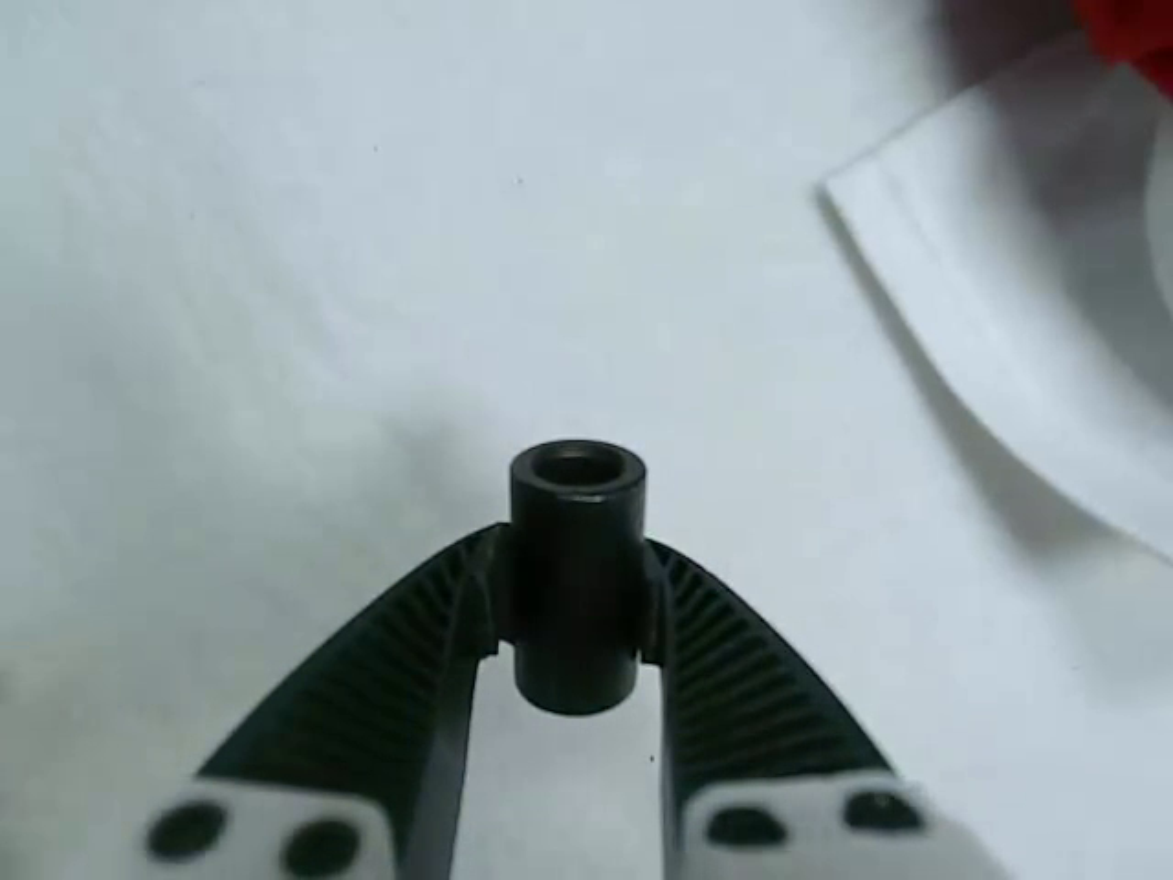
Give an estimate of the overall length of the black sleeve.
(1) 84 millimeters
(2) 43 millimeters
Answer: 2
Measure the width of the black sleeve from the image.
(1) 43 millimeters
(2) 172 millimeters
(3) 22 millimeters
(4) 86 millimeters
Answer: 3
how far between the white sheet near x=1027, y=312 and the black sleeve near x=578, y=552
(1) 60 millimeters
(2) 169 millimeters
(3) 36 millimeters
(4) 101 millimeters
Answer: 4
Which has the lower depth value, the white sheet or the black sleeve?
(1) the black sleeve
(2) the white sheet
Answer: 1
